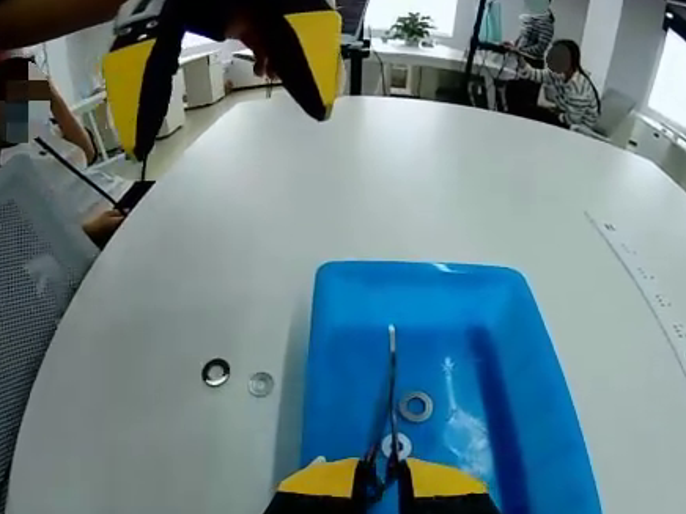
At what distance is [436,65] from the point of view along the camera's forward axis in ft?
5.891

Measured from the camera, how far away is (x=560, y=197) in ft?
1.223

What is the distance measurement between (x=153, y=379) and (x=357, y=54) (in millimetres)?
876

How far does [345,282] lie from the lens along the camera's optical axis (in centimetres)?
18.6

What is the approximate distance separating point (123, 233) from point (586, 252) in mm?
502

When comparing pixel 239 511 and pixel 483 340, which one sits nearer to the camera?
pixel 239 511

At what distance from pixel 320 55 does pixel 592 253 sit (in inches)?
13.18

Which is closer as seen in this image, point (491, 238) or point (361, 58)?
point (491, 238)

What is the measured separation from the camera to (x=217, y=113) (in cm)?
328.1

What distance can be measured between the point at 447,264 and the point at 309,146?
1.091 ft

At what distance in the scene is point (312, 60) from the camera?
0.307ft

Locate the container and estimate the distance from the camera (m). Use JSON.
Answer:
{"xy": [499, 343], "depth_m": 0.186}

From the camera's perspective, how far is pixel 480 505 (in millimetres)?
61

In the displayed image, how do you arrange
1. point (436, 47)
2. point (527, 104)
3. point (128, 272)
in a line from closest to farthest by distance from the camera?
point (128, 272) < point (527, 104) < point (436, 47)

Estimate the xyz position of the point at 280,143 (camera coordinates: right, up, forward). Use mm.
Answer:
(-94, 169, 468)

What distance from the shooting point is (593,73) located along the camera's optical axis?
8.415 feet

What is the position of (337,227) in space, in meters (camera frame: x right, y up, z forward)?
(-0.005, 0.027, 0.302)

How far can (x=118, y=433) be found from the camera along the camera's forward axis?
15.4 centimetres
